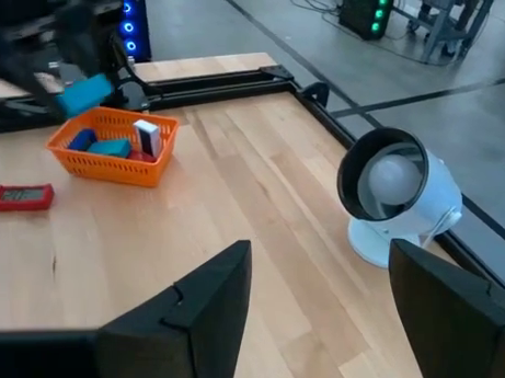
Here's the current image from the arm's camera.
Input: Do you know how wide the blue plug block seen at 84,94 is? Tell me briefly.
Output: 2.3 centimeters
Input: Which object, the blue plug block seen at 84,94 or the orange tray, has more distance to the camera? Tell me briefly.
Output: The more distant is the orange tray.
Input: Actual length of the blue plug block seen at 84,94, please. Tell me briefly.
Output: Roughly 4.3 centimeters.
